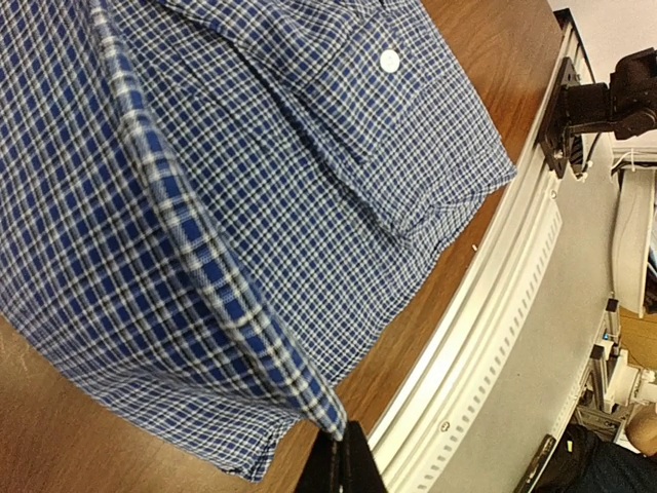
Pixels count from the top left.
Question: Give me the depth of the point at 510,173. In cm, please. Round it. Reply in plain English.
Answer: 24 cm.

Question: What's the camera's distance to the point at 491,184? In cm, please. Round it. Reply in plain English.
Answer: 24 cm or so.

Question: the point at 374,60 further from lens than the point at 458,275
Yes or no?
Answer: No.

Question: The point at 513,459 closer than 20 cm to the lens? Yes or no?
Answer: No.

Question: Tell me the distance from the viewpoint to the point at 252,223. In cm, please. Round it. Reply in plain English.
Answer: It's about 15 cm away.

